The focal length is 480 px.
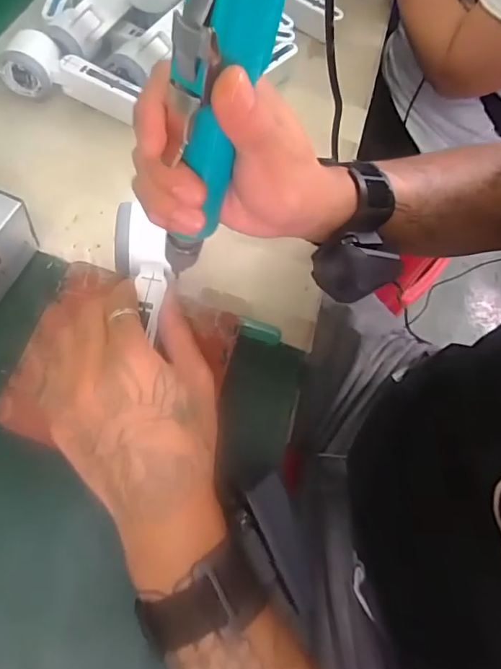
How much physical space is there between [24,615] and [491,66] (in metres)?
0.687

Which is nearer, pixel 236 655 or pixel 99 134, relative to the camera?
pixel 236 655

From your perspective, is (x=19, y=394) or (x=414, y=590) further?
(x=414, y=590)

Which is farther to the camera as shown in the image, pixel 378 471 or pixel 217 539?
pixel 378 471

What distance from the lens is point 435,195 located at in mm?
349

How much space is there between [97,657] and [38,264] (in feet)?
0.901

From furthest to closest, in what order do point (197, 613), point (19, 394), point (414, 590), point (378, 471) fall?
1. point (378, 471)
2. point (414, 590)
3. point (19, 394)
4. point (197, 613)

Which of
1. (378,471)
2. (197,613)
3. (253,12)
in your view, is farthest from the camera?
(378,471)

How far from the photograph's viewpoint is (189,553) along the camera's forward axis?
282mm

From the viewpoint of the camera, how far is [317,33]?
21.13 inches

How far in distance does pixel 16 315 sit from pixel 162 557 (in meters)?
0.218

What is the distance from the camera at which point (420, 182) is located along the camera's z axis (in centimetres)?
34.4

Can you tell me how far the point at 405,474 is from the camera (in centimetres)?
48.1

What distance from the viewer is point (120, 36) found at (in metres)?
0.459

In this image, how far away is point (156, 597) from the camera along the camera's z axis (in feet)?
0.927

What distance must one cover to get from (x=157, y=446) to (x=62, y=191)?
11.06 inches

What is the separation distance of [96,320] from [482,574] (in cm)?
34.4

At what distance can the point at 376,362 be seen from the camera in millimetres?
597

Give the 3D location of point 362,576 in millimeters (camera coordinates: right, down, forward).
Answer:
(90, 195, 510)

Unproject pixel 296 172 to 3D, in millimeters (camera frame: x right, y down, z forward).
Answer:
(22, -87, 238)

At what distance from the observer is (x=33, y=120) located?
1.470ft

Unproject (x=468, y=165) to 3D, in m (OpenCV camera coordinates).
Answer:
(0.162, -0.136, 0.366)

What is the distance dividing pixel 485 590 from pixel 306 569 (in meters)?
0.152
